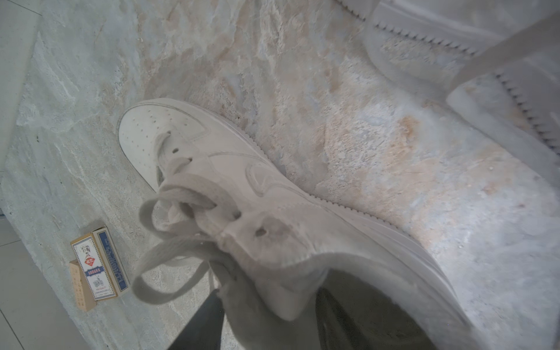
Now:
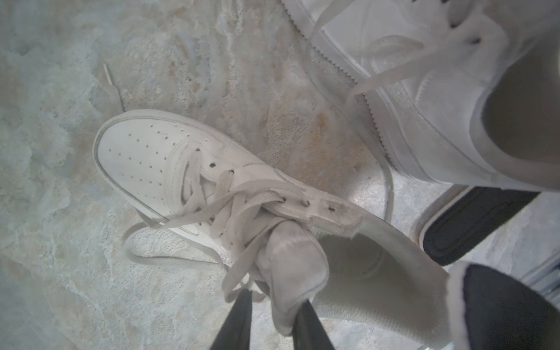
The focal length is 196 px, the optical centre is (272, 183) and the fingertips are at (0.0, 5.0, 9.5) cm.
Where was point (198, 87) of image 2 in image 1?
[247, 122]
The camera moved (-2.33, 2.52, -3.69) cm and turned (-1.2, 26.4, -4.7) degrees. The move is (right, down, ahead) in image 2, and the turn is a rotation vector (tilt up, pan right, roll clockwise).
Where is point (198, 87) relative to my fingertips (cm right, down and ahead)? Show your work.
Match in image 1: (247, 122)
Lens distortion: small
Corrected for the turn = (247, 122) rotated by (1.2, -26.4, 4.7) degrees = (148, 99)
Disparity in x = 148 − 198 = -50 px
Pixels from centre = 148 − 272 = -124 px
Depth = (focal length × move right − pixels from centre × move ahead) / disparity = (196 × (-2.33) − (-124) × (-3.69)) / (-50) = (-456.68 − 457.56) / (-50) = -914.24 / (-50) = 18.3 cm
Right of the camera ≈ -6.8 cm
Down from the camera ≈ -8.4 cm
From the fingertips = (right, down, depth) − fingertips = (-6.8, -8.4, 18.3) − (0.0, 5.0, 9.5) = (-6.8, -13.4, 8.8) cm
Between the fingers? no
